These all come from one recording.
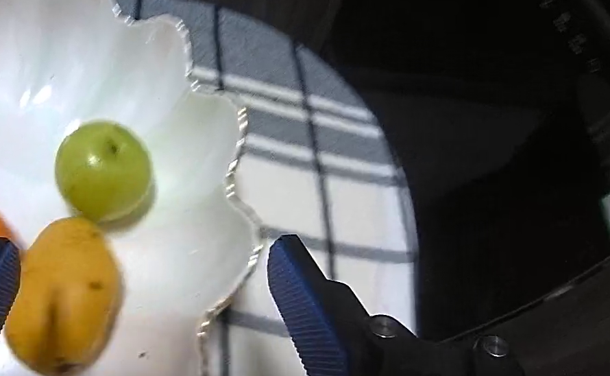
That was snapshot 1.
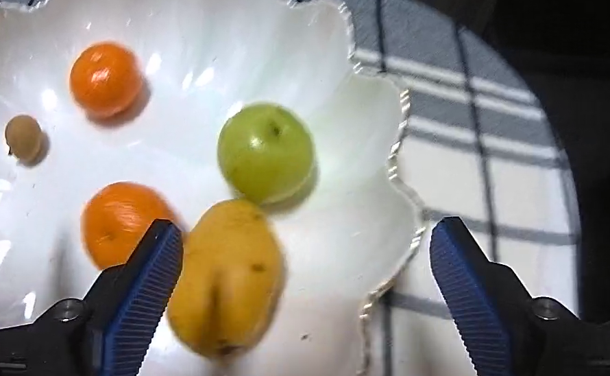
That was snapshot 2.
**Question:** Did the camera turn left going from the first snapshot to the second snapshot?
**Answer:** yes

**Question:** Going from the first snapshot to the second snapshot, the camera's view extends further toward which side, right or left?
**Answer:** left

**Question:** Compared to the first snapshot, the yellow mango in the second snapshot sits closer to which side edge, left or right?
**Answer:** right

